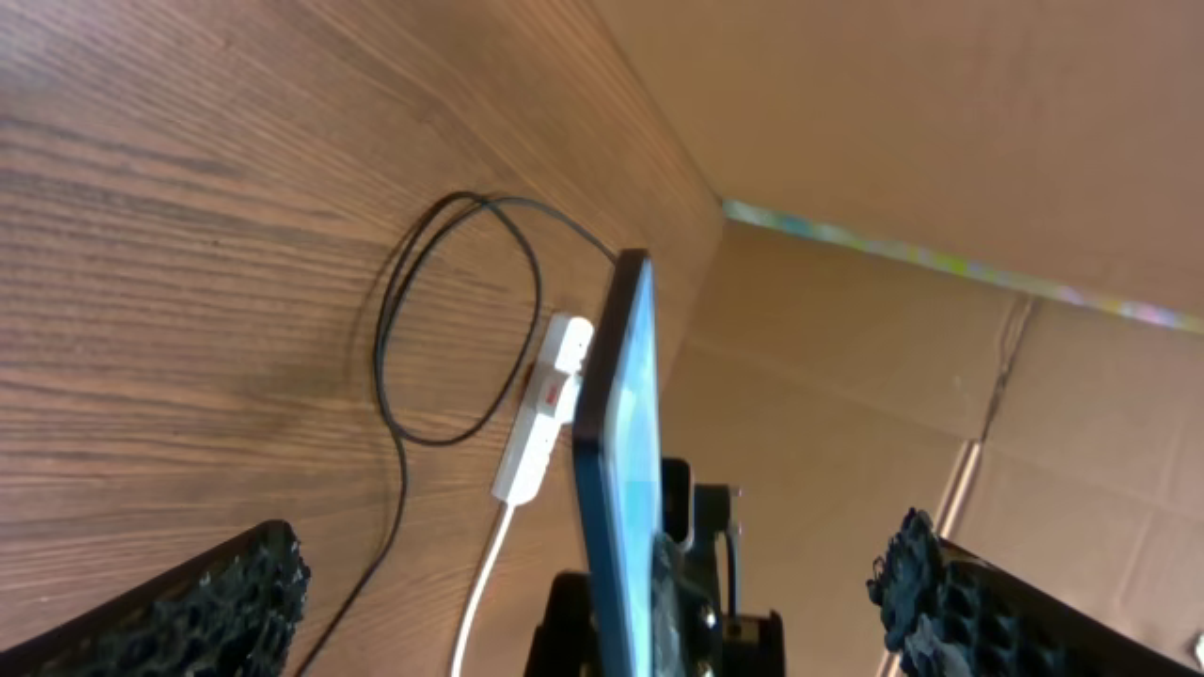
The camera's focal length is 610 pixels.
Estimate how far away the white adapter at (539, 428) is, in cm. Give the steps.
True size ≈ 21.0 cm
Endpoints: (513, 504), (579, 316)
Size in the image = √((579 - 513)² + (504 - 316)²) = 199 px
Depth = focal length × true size / size in the image = 610 × 21.0 / 199 = 64.4 cm
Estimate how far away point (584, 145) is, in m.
0.589
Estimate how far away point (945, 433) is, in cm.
81.8
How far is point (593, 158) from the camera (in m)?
0.612
